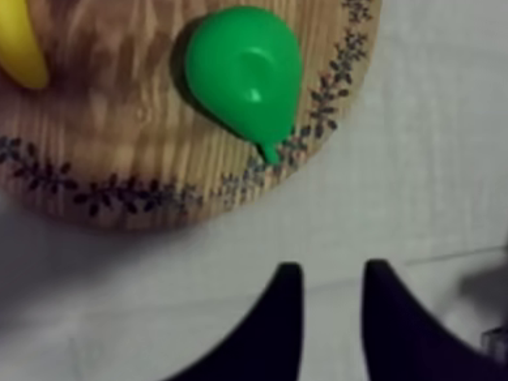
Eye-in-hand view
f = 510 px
The straight-line distance between the round wooden board @ (124, 116) and the yellow banana @ (9, 5) is 10.2 centimeters.
The real-world width of the green toy pear @ (239, 67) is close to 7.6 centimeters.
